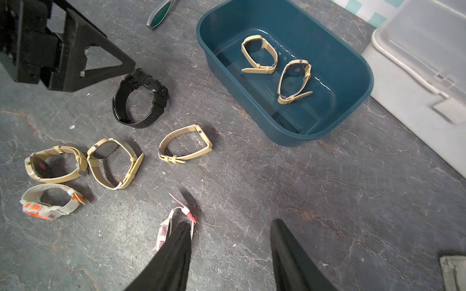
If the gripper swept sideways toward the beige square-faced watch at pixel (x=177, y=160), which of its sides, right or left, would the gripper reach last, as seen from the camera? left
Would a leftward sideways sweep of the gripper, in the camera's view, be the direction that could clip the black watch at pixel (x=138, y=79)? yes
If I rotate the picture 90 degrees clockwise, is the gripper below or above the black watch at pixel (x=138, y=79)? below
